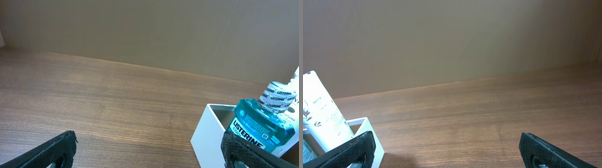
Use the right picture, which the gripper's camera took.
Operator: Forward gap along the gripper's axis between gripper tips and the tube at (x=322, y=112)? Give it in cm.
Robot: 12.8 cm.
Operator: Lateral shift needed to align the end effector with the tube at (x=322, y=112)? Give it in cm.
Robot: 20.8 cm left.
